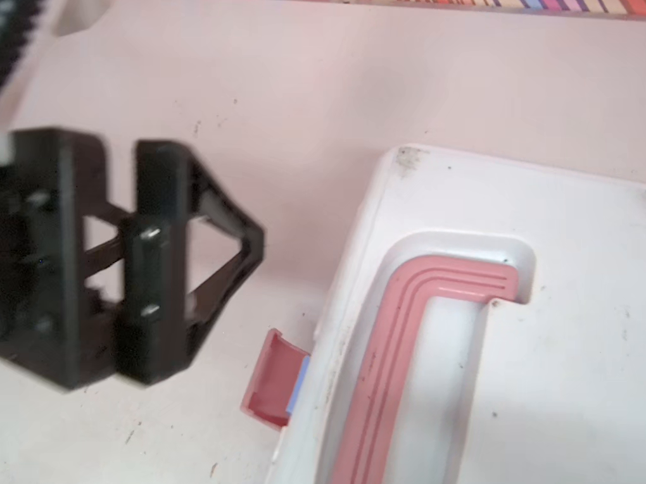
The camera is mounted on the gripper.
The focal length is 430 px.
Compute the norm of the vector from the surface at 316,151 to the surface at 548,453.
12.3 inches

Compute the norm of the vector from the surface at 174,440 to the surface at 445,302.
8.1 inches

Compute the norm of the vector from the surface at 590,41 to the surface at 557,434.
16.7 inches

